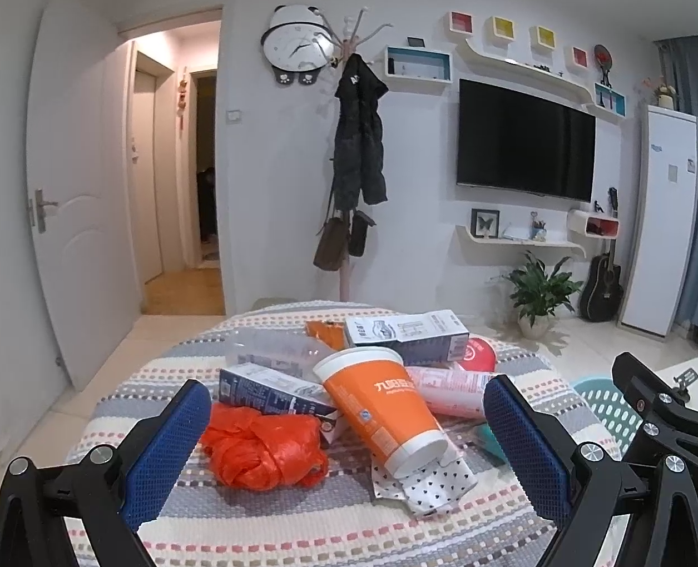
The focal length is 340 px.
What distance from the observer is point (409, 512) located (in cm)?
24.1

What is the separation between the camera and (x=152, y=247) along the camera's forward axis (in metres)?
3.05

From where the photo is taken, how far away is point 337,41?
1.51 m

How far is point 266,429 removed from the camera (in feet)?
0.81

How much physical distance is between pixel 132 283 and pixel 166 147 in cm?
156.6

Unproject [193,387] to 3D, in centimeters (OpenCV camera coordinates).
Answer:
(-5.0, 3.3, 9.9)

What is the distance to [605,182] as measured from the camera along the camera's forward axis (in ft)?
6.44

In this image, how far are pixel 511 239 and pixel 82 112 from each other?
8.824 ft

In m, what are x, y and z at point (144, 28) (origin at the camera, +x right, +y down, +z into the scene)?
(-1.388, -1.743, 1.513)

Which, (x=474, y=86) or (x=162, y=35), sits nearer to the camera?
(x=474, y=86)

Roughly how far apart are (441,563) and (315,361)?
256 millimetres

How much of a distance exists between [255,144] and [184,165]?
179.8cm

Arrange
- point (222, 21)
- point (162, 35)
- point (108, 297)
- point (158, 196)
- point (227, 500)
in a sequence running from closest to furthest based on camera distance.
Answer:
1. point (227, 500)
2. point (222, 21)
3. point (108, 297)
4. point (162, 35)
5. point (158, 196)

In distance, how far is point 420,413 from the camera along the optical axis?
0.26 metres

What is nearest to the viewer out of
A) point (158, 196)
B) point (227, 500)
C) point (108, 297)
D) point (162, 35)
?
point (227, 500)

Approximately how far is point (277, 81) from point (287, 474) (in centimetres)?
193.0

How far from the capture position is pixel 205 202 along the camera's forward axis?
3.43 m

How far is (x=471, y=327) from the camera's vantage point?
7.067 ft

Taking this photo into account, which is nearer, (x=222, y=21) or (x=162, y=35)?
(x=222, y=21)

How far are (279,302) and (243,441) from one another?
1690 mm

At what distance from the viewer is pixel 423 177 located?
1.88m

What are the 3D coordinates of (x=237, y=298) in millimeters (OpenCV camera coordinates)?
(-684, 90, 2036)

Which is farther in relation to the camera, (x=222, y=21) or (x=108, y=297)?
(x=108, y=297)
